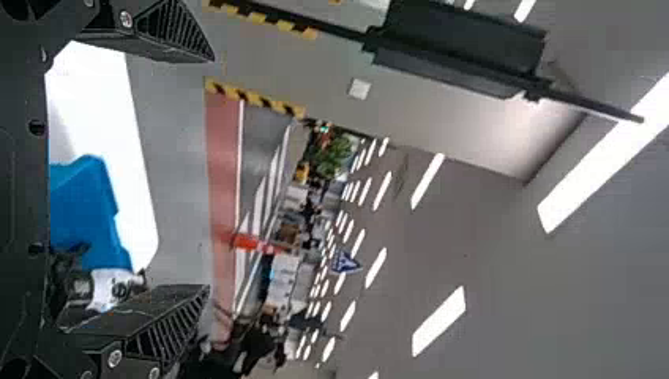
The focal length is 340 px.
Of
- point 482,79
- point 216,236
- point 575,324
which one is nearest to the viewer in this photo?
point 482,79

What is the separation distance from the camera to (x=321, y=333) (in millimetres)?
8117

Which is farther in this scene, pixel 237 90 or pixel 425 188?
pixel 425 188

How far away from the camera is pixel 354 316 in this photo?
7206 mm

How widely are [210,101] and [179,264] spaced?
61.07 inches

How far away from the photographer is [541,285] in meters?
2.276

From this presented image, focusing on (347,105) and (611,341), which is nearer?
(611,341)

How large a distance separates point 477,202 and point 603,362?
193.7 centimetres

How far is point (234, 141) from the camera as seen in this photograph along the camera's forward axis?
12.817 ft

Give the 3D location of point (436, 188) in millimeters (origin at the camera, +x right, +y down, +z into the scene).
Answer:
(1414, 8, 4765)

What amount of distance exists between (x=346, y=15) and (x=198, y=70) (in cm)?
115.7

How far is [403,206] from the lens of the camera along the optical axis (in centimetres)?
607.1

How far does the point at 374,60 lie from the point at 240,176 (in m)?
3.243

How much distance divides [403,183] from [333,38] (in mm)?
4505

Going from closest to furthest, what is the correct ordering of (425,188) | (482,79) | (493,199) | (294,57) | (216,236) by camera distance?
(482,79) < (294,57) < (493,199) < (216,236) < (425,188)

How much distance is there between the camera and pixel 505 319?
8.363 ft

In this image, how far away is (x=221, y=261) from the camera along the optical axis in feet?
15.991

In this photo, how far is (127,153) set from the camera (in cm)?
60.3

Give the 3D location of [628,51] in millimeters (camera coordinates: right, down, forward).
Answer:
(1825, -851, 2103)

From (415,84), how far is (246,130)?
8.134 ft

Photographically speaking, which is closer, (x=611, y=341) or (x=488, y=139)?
(x=611, y=341)

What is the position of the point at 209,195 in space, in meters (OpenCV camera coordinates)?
(-1.311, 0.072, 3.555)

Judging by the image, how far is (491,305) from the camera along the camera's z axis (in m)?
2.773
